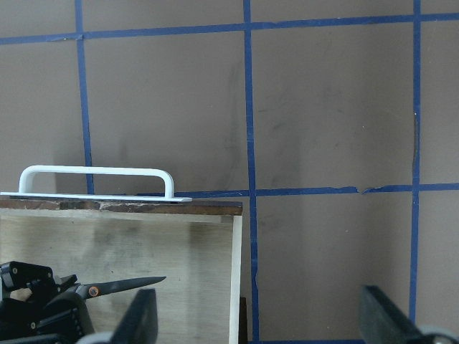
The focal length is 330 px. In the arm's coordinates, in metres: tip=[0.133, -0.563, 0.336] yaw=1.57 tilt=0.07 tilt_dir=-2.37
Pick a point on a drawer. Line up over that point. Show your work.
Drawer: at (144, 244)
Where the gripper would land: (250, 200)
Error right in the image ≈ -0.123 m
Error up in the image ≈ -0.033 m
Image right, in the arm's axes = (cos(yaw), sin(yaw)) = (cos(1.57), sin(1.57)) = (0.001, 1.000)
Image up, in the arm's axes = (-sin(yaw), cos(yaw)) = (-1.000, 0.001)
Move = error right × image right + error up × image up = -0.123 × (0.001, 1.000) + (-0.033) × (-1.000, 0.001) = (0.033, -0.123) m
Target = tip + move = (0.133, -0.563) + (0.033, -0.123) = (0.166, -0.686) m
Length of the move = √(0.033² + (-0.123)²) = 0.127 m
Lined up before the move (within 0.02 m)? 0.127 ≥ 0.02, so no
